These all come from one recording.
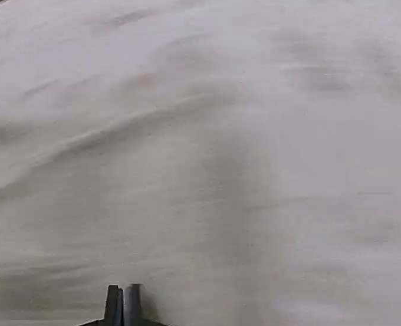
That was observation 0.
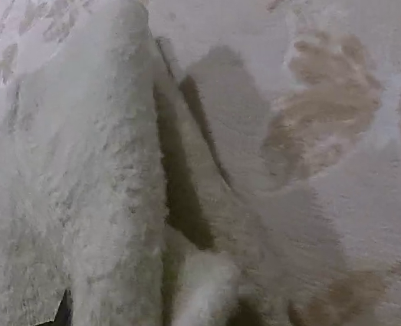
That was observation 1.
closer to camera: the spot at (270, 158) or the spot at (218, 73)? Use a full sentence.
Between the spot at (218, 73) and the spot at (270, 158), the nearer to the camera turns out to be the spot at (270, 158).
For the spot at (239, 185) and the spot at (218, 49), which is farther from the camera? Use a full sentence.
In terms of distance to the camera, between the spot at (239, 185) and the spot at (218, 49) the larger belongs to the spot at (218, 49).
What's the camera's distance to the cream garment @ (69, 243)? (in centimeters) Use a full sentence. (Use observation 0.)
Along the camera's viewing axis, the cream garment @ (69, 243) is 15 cm out.
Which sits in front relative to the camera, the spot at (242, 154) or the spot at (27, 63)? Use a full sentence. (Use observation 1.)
In the comparison between the spot at (242, 154) and the spot at (27, 63), the closer to the camera is the spot at (242, 154).
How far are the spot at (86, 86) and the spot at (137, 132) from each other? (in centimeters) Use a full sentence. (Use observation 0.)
The vector from the spot at (86, 86) to the spot at (137, 132) has a length of 6 cm.
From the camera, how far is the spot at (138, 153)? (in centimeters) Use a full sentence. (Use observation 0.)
The camera is separated from the spot at (138, 153) by 19 cm.
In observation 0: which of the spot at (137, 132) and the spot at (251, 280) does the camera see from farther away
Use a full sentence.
Given the spot at (137, 132) and the spot at (251, 280), the farther one from the lens is the spot at (137, 132).
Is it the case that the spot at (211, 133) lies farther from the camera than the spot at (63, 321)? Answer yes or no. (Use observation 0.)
Yes.
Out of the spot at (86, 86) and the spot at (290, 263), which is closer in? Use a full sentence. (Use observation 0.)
Of the two, the spot at (86, 86) and the spot at (290, 263), the one nearest the camera is the spot at (290, 263).
